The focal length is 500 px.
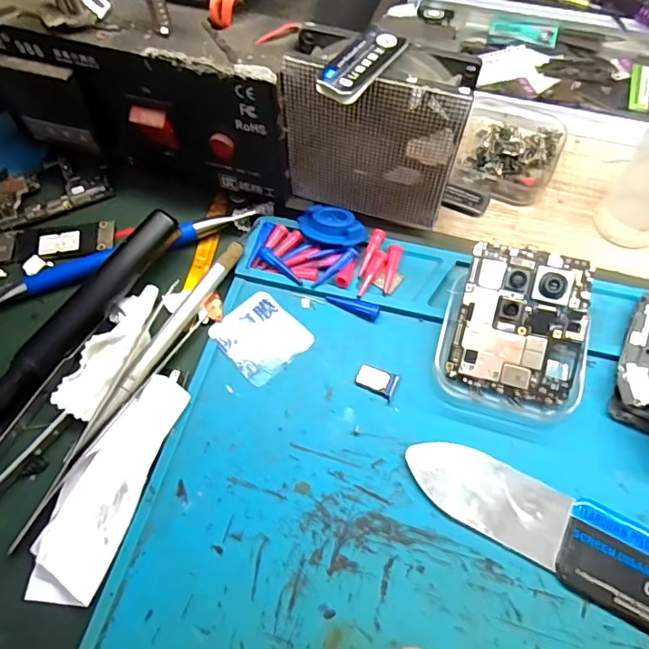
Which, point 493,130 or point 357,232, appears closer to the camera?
point 357,232

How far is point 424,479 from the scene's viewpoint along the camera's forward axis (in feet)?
0.693

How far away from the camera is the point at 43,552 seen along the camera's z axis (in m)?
0.198

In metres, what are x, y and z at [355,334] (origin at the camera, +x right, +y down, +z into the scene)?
(0.015, 0.005, 0.246)

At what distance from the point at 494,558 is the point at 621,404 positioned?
0.288 ft

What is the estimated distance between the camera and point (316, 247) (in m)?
0.262

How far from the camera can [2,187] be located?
28.2cm

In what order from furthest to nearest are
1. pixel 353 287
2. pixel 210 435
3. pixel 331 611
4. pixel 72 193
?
1. pixel 72 193
2. pixel 353 287
3. pixel 210 435
4. pixel 331 611

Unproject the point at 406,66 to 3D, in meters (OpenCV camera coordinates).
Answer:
(0.034, -0.106, 0.208)

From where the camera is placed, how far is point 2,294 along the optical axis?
0.834 ft

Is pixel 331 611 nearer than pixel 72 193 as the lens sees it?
Yes

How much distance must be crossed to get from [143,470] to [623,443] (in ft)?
0.678

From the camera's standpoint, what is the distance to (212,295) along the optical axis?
0.254 m

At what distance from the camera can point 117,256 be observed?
24.3cm

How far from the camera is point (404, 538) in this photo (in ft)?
0.666

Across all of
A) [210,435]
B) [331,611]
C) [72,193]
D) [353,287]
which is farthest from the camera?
[72,193]

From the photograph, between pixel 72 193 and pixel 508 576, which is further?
pixel 72 193

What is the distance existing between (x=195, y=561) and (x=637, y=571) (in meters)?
0.172

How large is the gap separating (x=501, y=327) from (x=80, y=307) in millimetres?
196

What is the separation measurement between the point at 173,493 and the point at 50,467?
57mm

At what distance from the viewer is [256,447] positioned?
0.222 meters

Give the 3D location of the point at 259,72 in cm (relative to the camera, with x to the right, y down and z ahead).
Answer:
(-2.6, -10.2, 20.4)

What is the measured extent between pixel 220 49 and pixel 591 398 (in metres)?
0.223
